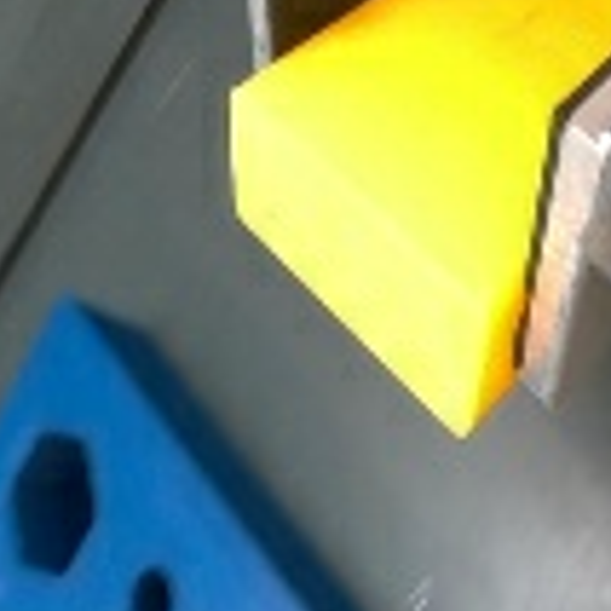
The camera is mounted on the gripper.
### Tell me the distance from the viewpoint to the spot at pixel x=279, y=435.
36.0 cm

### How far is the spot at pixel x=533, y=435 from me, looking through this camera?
31.4 cm

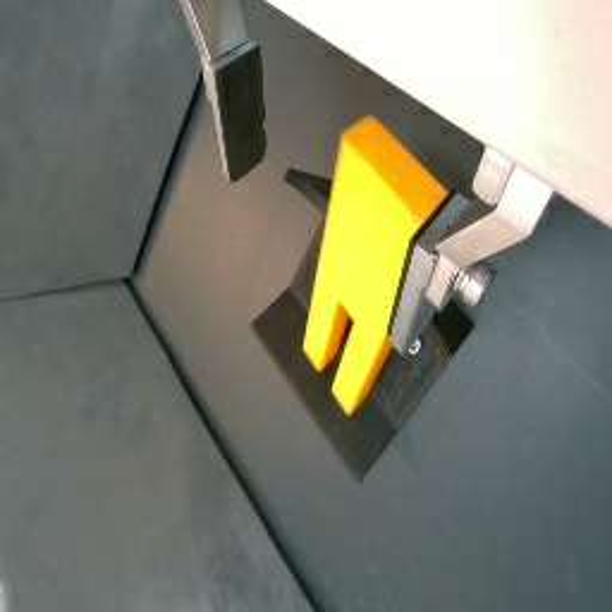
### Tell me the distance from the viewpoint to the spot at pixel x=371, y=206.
16.2 cm

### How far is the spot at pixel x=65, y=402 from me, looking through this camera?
38.5 cm

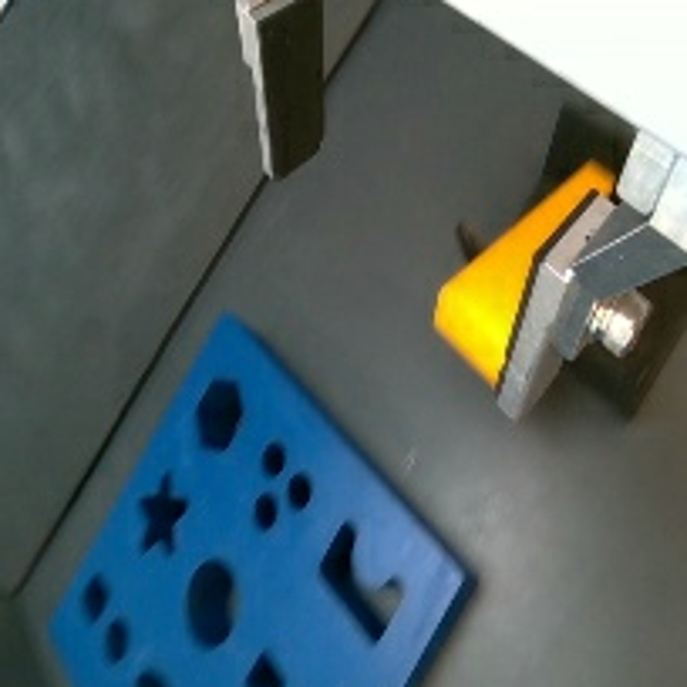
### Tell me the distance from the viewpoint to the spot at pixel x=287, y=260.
45.4 cm

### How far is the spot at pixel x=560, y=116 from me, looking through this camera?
34.7 cm

